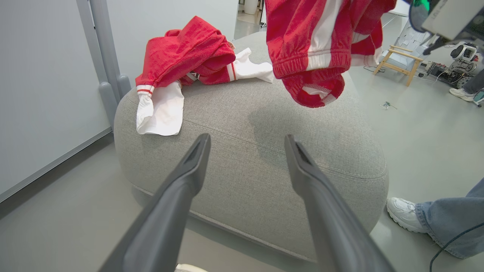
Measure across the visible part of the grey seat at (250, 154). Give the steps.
Physical span: about 34.1 cm
Opposite edges: (246, 79), (256, 241)
Span in pixels = sqrt((256 - 246)^2 + (241 - 79)^2) = 162 px
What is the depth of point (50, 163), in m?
0.48
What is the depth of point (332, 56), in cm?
16.6
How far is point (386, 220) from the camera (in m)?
0.61
